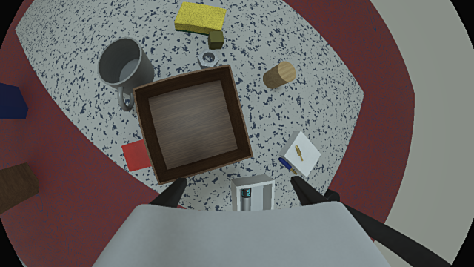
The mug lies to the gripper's left.
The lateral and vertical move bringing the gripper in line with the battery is 1.8 centimetres right and 14.9 centimetres down.
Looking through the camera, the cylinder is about 27.2 centimetres away.
